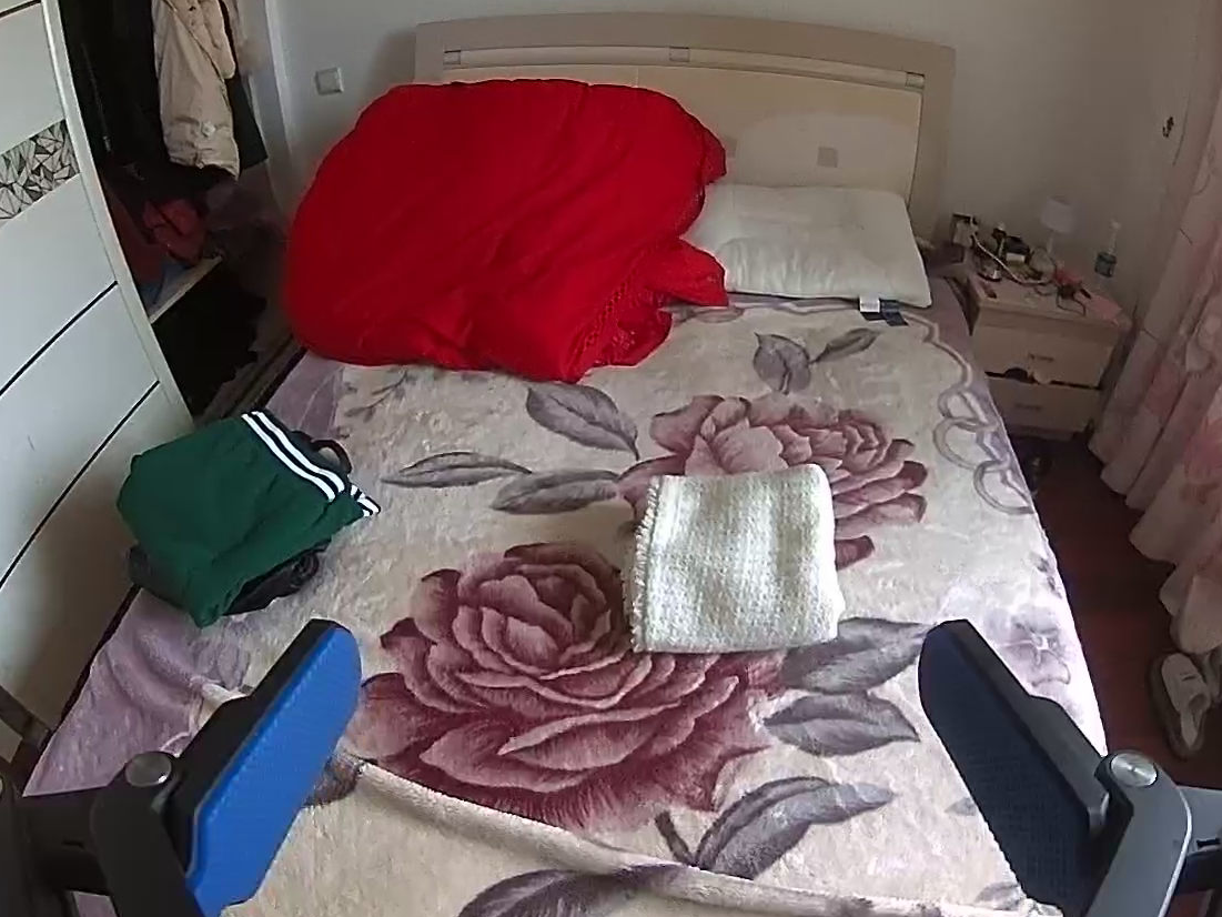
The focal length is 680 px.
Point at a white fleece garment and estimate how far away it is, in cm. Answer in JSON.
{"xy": [730, 570], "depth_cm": 86.3}
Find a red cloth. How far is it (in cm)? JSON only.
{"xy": [491, 223], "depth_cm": 129.7}
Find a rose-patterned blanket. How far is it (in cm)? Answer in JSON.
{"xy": [576, 870], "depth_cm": 61.5}
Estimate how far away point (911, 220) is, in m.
1.62
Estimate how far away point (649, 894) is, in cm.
59.9
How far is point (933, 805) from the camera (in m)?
0.67
